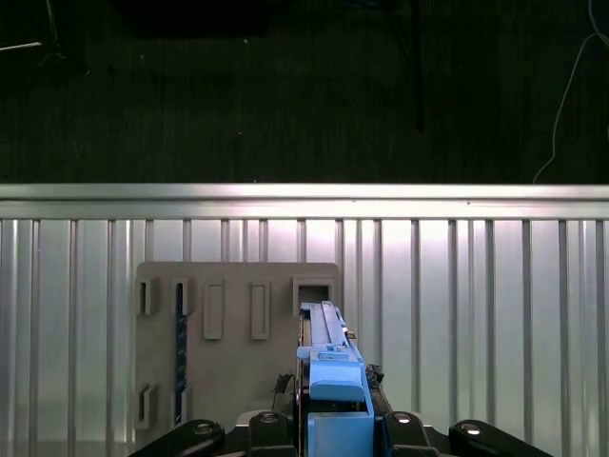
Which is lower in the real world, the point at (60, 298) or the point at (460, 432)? The point at (60, 298)
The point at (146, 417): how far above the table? 29mm
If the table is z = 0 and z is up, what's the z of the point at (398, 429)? 288mm
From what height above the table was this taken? 392mm
